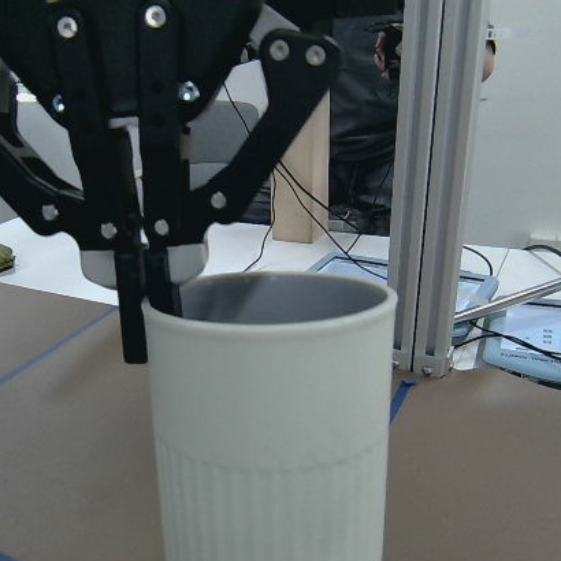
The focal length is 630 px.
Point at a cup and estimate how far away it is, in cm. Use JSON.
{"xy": [270, 375], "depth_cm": 18.1}
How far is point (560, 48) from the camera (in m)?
2.057
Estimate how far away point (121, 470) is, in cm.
54.6
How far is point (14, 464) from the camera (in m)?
0.565
